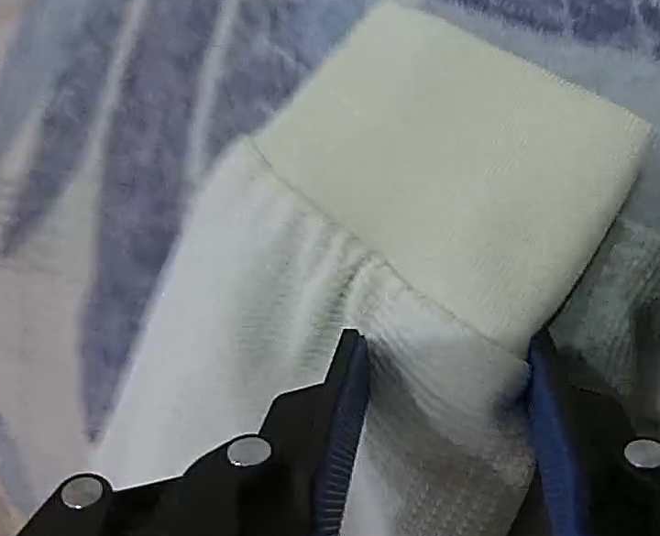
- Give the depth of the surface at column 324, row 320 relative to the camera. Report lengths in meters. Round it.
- The distance from the camera to the surface at column 324, row 320 is 0.15 m.
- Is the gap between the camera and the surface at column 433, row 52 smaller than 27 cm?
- yes
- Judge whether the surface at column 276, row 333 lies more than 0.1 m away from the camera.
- yes
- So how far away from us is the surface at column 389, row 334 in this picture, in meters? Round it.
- The z-distance from the camera to the surface at column 389, row 334 is 0.14 m.
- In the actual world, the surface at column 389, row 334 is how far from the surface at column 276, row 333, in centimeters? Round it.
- The straight-line distance between the surface at column 389, row 334 and the surface at column 276, row 333 is 4 cm.
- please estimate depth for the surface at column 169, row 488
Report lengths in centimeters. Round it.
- The surface at column 169, row 488 is at a depth of 8 cm.
